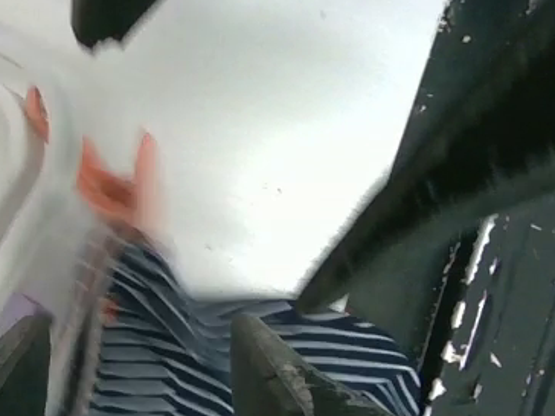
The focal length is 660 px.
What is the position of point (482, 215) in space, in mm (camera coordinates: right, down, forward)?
(24, 1, 86)

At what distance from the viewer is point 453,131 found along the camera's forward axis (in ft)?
0.27

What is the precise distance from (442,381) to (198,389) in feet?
0.35

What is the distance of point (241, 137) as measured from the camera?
0.30 meters

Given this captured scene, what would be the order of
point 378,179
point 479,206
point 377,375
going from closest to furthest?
point 479,206 < point 377,375 < point 378,179

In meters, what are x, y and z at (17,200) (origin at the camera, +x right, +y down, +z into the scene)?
(-0.112, -0.004, 0.270)

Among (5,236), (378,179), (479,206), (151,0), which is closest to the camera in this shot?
(479,206)

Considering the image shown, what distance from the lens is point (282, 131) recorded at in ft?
0.99

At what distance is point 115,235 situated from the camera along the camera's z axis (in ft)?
0.90

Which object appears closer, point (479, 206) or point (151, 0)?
point (479, 206)

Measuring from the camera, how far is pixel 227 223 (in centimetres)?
29.0

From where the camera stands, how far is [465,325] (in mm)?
305

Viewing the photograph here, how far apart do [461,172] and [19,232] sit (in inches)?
8.97

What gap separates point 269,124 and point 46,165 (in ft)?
0.33

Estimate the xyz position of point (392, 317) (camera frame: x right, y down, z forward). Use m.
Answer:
(0.049, 0.049, 0.304)

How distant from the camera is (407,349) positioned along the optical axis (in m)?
0.30

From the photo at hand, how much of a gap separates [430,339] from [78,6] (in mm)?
229

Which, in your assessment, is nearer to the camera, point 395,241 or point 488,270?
point 395,241

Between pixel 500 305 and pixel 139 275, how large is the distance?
159 millimetres

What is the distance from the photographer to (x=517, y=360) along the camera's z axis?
0.31m

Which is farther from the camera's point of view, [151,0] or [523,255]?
[523,255]

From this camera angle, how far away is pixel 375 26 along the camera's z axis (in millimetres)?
319

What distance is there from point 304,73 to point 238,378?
7.85 inches
